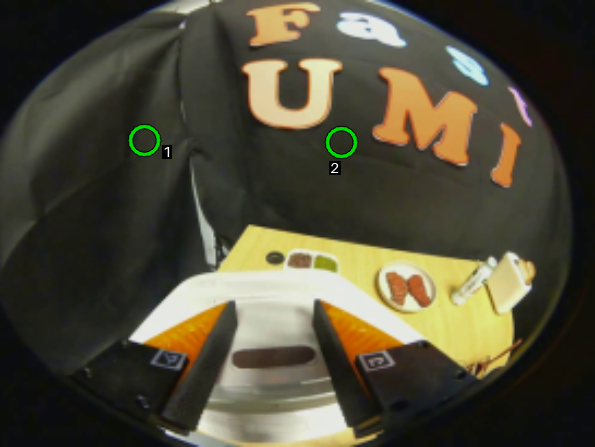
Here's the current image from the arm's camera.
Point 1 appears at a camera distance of 0.477 metres.
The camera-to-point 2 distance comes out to 0.578 metres.
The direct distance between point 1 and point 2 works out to 0.677 metres.
